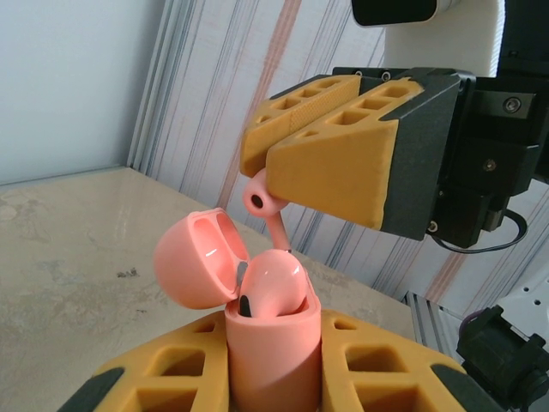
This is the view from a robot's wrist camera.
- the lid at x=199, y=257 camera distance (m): 0.072
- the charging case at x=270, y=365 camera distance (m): 0.066
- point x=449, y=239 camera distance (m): 0.142
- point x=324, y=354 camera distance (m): 0.070
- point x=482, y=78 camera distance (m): 0.134
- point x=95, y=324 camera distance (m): 0.370
